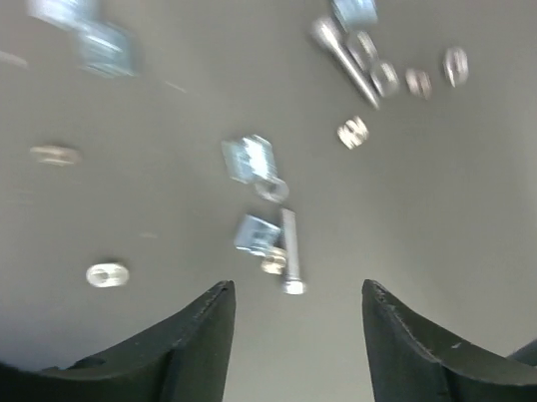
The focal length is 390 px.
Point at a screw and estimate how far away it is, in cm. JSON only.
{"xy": [325, 34], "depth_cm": 20.1}
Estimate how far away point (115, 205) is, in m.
0.208
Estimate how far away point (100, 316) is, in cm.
22.0
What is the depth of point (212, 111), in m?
0.204
